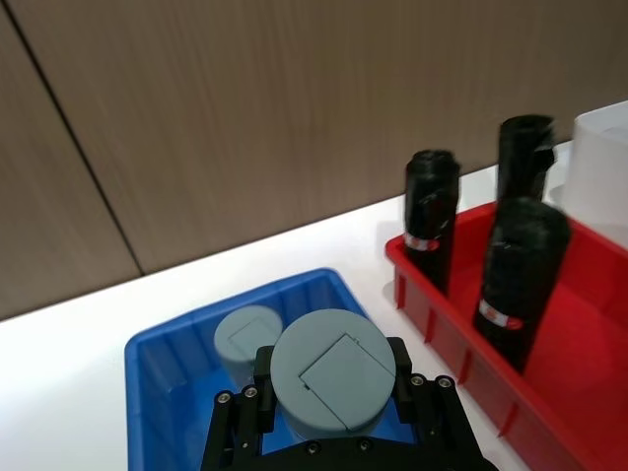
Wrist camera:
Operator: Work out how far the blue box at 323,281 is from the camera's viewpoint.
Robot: I'd estimate 32.8 cm.
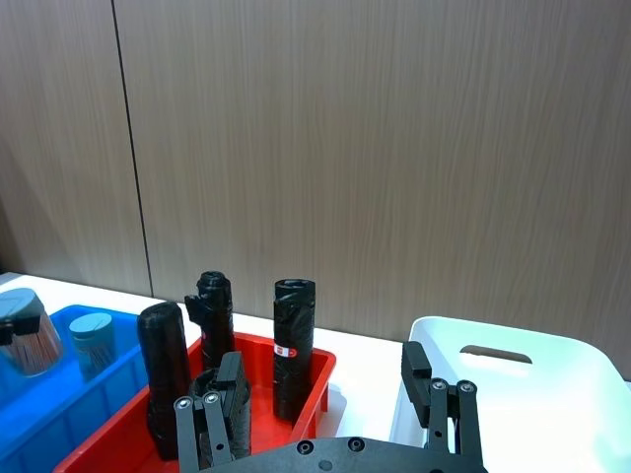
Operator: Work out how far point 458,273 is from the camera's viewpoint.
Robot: I'd estimate 55.5 cm.
